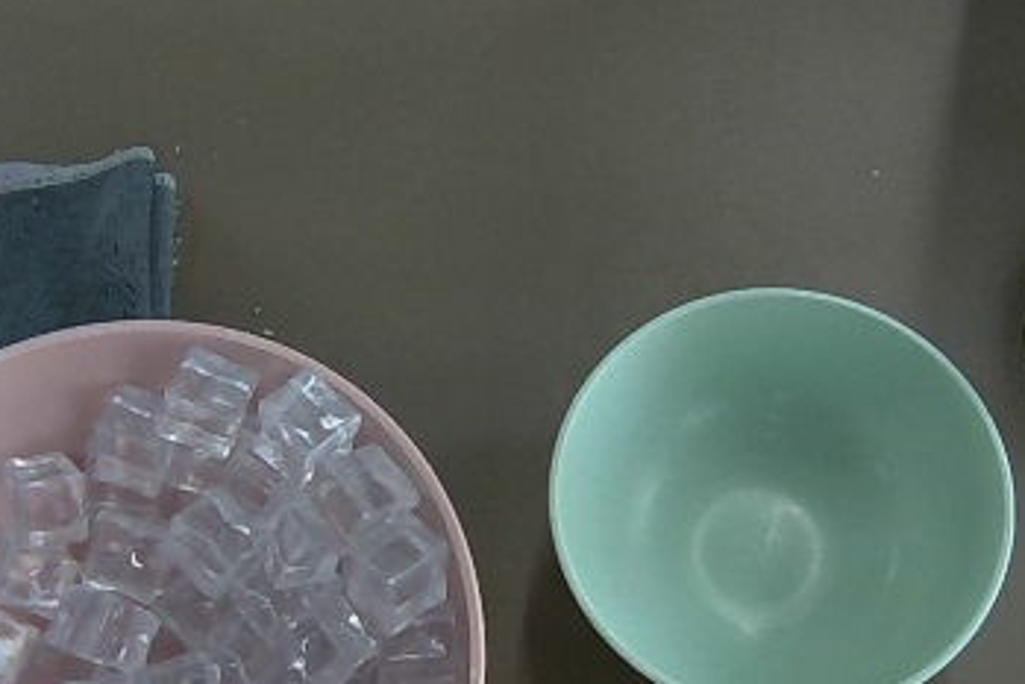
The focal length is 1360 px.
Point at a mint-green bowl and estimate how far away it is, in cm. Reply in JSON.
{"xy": [785, 500], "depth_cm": 44.3}
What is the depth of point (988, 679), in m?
0.43
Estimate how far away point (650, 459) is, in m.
0.44
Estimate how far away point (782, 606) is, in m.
0.43
